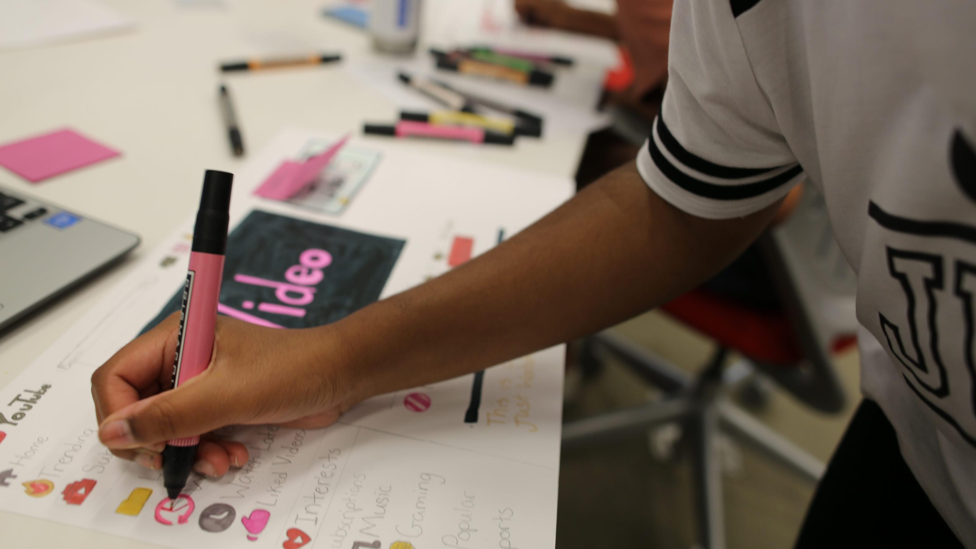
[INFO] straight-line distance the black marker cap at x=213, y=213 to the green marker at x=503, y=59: 54.4 centimeters.
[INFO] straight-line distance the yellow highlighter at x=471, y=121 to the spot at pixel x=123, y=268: 35.3 centimeters.
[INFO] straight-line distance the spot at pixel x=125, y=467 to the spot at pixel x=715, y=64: 38.4 centimeters.
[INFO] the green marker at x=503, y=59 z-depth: 83.4 centimeters.
